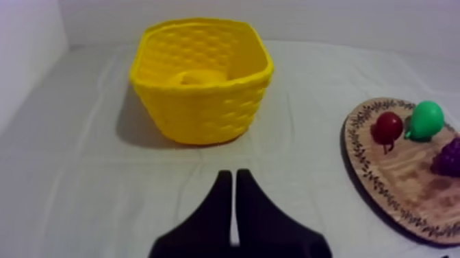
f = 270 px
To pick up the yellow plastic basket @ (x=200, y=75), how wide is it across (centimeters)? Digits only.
18.0

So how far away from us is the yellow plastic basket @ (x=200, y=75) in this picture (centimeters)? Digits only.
50.8

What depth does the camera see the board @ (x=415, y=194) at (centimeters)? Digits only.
31.9

